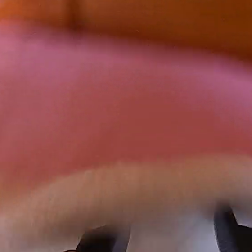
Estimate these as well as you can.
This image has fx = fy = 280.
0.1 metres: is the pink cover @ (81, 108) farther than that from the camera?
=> yes
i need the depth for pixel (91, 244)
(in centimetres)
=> 8.6 centimetres from the camera.
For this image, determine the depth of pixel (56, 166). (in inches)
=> 8.4 inches.
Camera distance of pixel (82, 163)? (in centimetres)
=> Pixel (82, 163) sits about 21.2 centimetres away.
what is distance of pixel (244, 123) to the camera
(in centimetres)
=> 21.2 centimetres, roughly.
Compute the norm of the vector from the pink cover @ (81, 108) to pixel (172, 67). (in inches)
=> That's roughly 3.8 inches.
